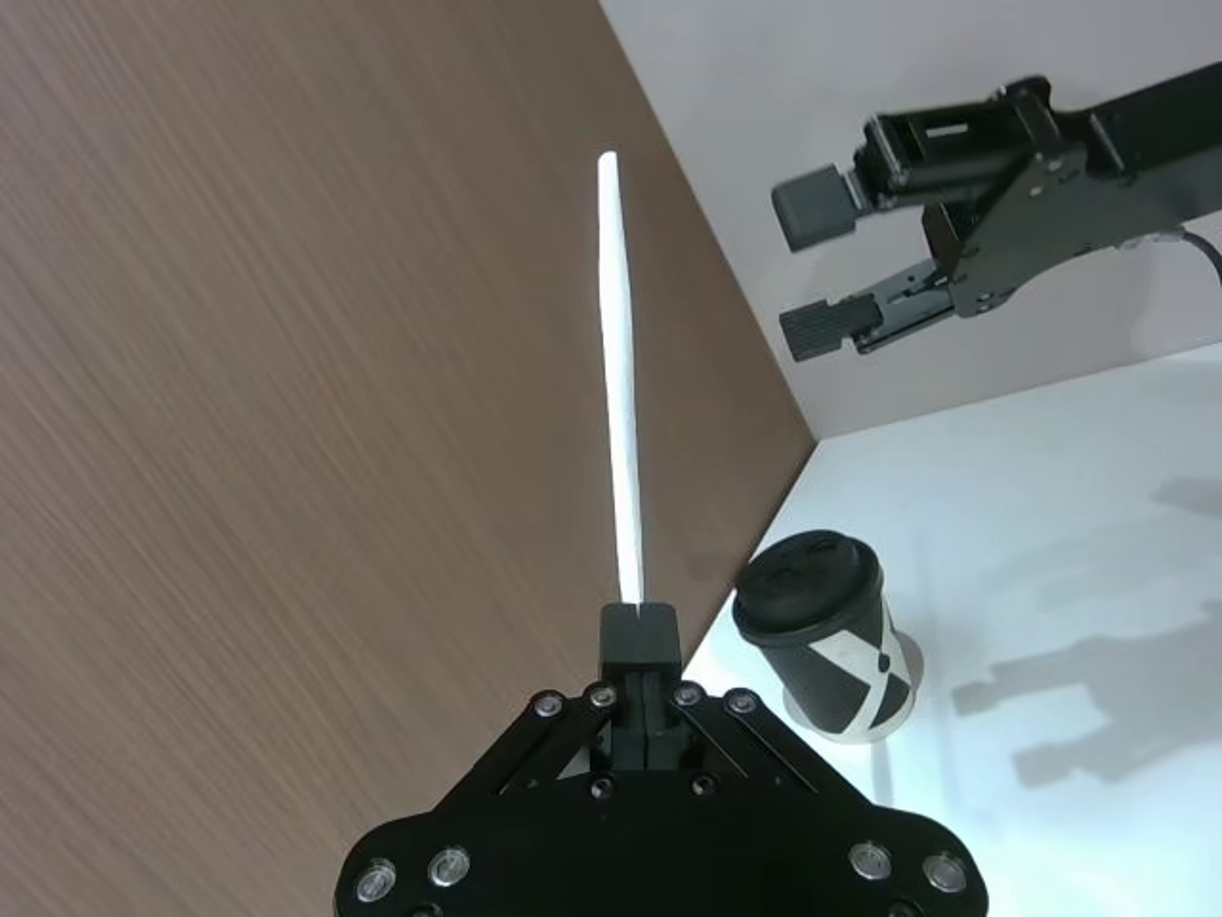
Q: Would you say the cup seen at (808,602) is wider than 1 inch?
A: yes
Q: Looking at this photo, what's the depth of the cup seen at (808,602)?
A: 15.7 inches
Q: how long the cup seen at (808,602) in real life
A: 4.8 inches
